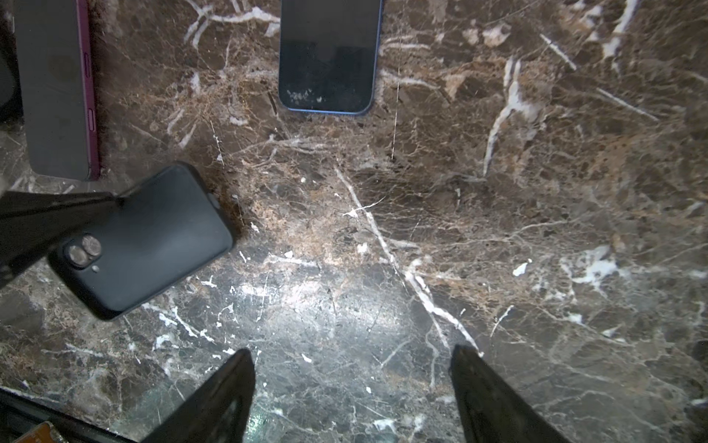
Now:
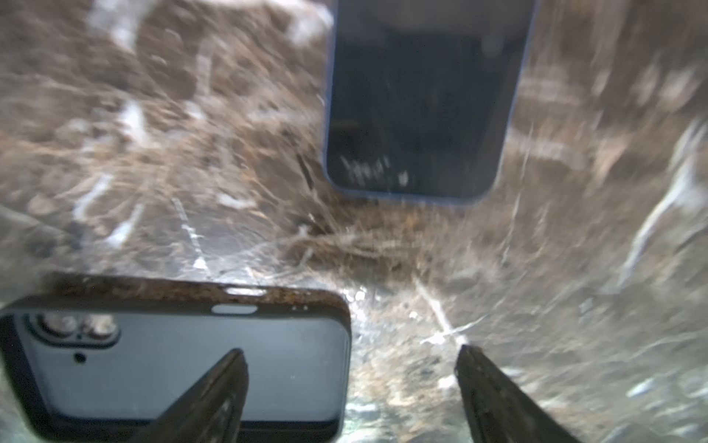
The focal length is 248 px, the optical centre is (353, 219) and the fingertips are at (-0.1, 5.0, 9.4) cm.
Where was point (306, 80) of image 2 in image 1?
[273, 54]
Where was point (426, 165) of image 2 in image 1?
[331, 91]
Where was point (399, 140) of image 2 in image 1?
[316, 79]
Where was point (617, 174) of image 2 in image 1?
[464, 91]
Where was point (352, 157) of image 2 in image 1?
[292, 90]
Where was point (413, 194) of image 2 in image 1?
[326, 110]
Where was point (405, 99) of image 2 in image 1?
[318, 55]
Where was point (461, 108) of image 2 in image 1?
[347, 56]
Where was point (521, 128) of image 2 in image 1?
[392, 66]
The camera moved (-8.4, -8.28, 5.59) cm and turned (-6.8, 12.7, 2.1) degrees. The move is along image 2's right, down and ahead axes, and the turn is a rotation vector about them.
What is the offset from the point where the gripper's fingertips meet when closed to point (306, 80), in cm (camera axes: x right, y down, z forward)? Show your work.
Same point in image 1: (273, 54)
Lens distortion: small
Corrected for the turn = (273, 54) rotated by (6.8, -12.7, -2.1) degrees = (186, -11)
Parallax in x = 186 - 306 = -120 px
Pixels from centre = 186 - 353 = -167 px
Depth = (focal length * move right - pixels from centre * move ahead) / parallax = (248 * (-8.4) - (-167) * 5.59) / (-120) = (-2083.2 - (-933.53)) / (-120) = -1149.67 / (-120) = 9.6 cm
Right of the camera ~ -1.8 cm
Down from the camera ~ -5.0 cm
From the fingertips = (right, down, depth) - fingertips = (-1.8, -5.0, 9.6) - (-0.1, 5.0, 9.4) = (-1.7, -10.0, 0.2) cm
Would closing now pinch that exact spot? no
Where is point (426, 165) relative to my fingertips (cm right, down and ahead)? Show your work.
Same point in image 1: (331, 91)
Lens distortion: small
Corrected for the turn = (331, 91) rotated by (6.8, -12.7, -2.1) degrees = (264, 45)
Parallax in x = 264 - 426 = -162 px
Pixels from centre = 264 - 353 = -89 px
Depth = (focal length * move right - pixels from centre * move ahead) / parallax = (248 * (-8.4) - (-89) * 5.59) / (-162) = (-2083.2 - (-497.51)) / (-162) = -1585.69 / (-162) = 9.8 cm
Right of the camera = (x - centre x) * depth / focal length = (426 - 353) * 9.8 / 248 = 2.9 cm
Down from the camera = (y - centre y) * depth / focal length = (165 - 219) * 9.8 / 248 = -2.1 cm
From the fingertips = (right, down, depth) - fingertips = (2.9, -2.1, 9.8) - (-0.1, 5.0, 9.4) = (3.0, -7.1, 0.4) cm
Would closing now pinch that exact spot? no
